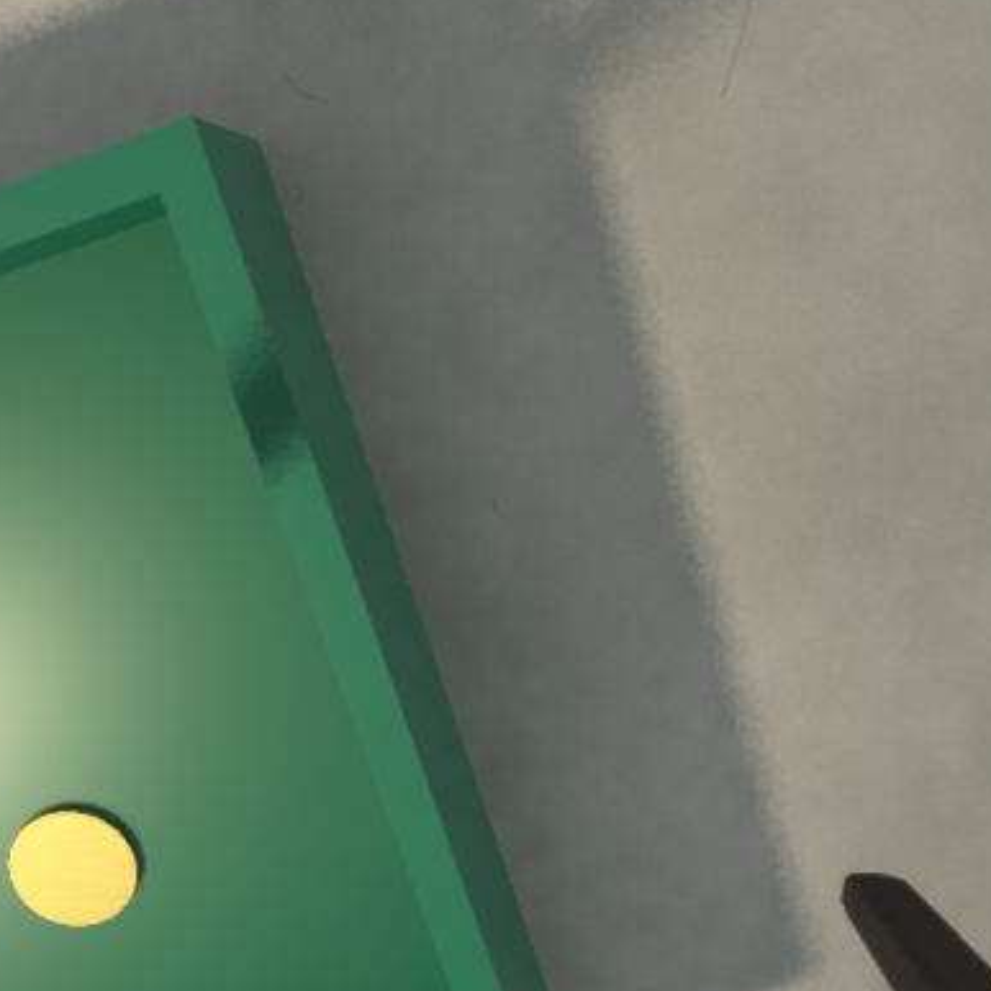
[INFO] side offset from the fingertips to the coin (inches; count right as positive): -2.0
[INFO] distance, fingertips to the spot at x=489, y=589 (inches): 3.9
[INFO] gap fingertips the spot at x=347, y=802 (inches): 4.1
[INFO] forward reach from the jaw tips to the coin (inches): 3.6
